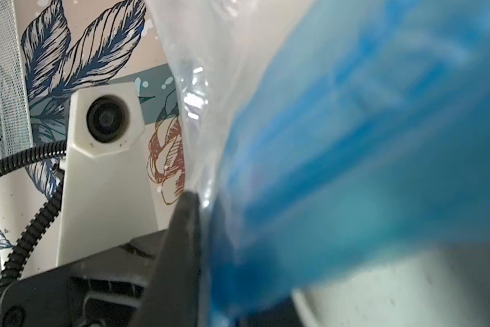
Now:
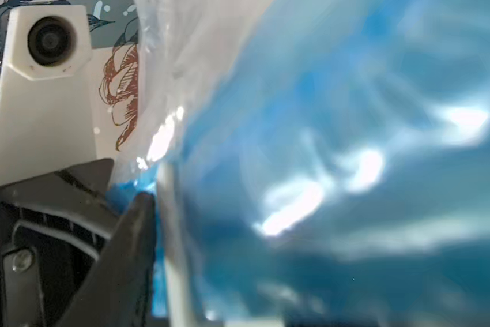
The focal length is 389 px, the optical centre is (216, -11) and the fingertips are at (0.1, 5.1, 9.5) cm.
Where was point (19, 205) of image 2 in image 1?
[87, 276]
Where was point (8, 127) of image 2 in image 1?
[75, 205]
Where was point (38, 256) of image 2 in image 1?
out of view
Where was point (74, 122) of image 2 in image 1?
[132, 194]
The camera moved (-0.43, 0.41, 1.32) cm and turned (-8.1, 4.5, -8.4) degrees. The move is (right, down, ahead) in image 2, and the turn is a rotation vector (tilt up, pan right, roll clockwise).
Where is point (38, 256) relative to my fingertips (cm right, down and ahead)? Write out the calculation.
In image 1: out of view, so can't triangulate
Depth by eye: about 14.1 cm
Right of the camera: about -6.5 cm
Down from the camera: about 9.1 cm
From the fingertips = (right, down, depth) - fingertips = (-6.5, 9.1, 14.1) - (0.1, 5.1, 9.5) = (-6.6, 4.0, 4.6) cm
If I closed now, would that point be between the fingertips? no
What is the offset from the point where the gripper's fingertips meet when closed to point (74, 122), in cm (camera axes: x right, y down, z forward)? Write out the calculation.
In image 1: (132, 194)
Lens distortion: small
Corrected for the turn = (132, 194) rotated by (8.1, -4.5, 8.4) degrees = (81, 116)
Disparity in x = 81 - 74 = 7 px, too small to triangulate
Depth by eye: about 19.4 cm
Right of the camera: about -7.1 cm
Down from the camera: about 6.2 cm
From the fingertips = (right, down, depth) - fingertips = (-7.1, 6.2, 19.4) - (0.1, 5.1, 9.5) = (-7.2, 1.1, 9.9) cm
If I closed now, would that point be between the fingertips? no
